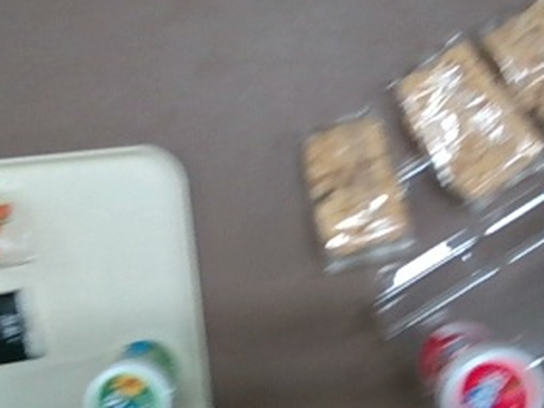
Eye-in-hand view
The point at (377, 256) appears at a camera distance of 53.3 centimetres.
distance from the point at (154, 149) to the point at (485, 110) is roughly 24.9 centimetres
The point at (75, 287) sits 58.4 centimetres from the camera.
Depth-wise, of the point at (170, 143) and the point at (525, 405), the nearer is the point at (525, 405).
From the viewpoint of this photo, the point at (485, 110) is 53.7 centimetres away.
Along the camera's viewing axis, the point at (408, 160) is 57.8 centimetres out.
